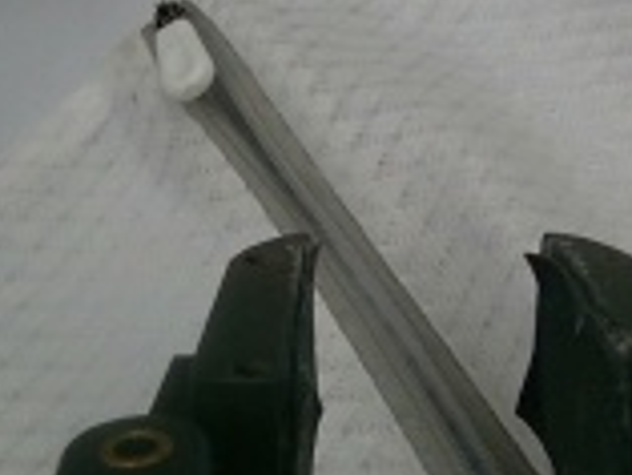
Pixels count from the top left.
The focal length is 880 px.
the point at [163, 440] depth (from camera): 0.071 m
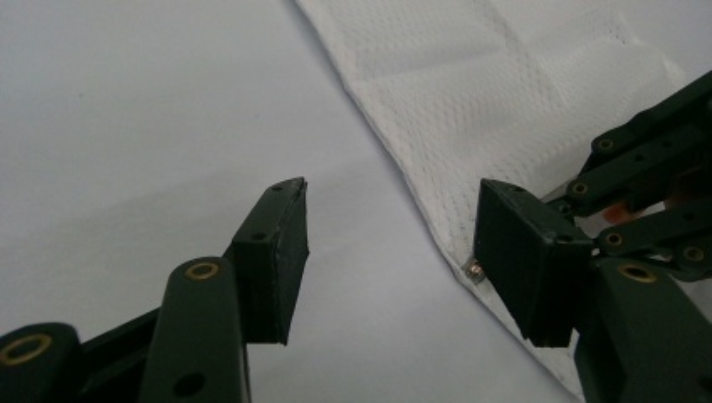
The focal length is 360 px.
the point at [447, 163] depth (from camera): 0.188 m
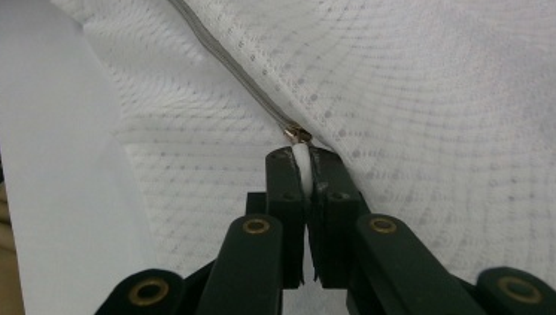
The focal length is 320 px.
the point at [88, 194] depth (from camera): 0.168 m
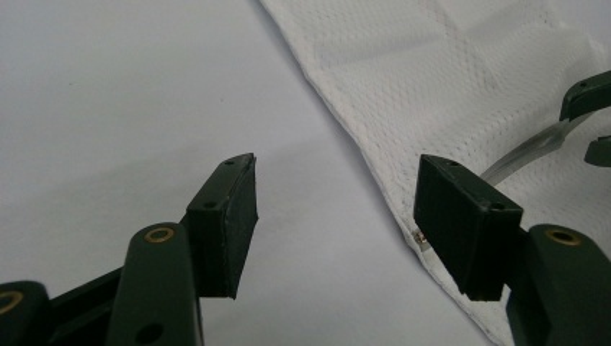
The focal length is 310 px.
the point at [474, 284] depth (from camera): 0.077 m
